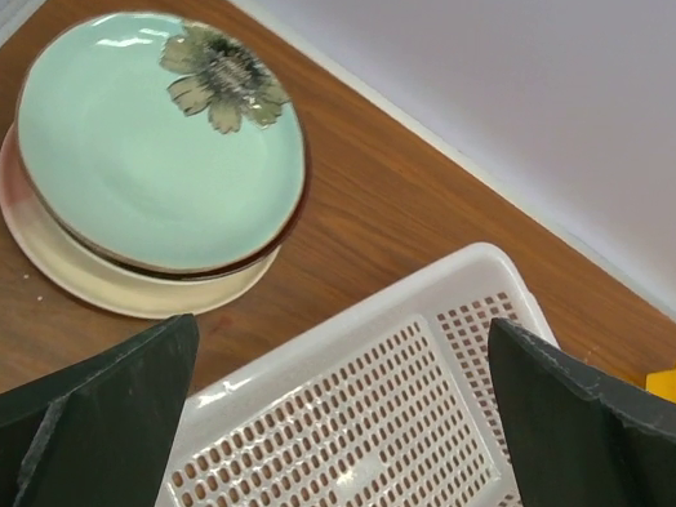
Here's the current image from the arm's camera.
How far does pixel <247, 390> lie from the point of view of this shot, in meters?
0.296 m.
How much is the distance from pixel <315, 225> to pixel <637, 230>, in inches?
18.0 in.
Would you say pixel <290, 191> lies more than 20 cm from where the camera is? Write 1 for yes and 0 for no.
1
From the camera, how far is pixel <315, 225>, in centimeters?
47.2 cm.
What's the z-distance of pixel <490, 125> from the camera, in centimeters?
57.2 cm.
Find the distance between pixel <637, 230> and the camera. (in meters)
0.645 m.
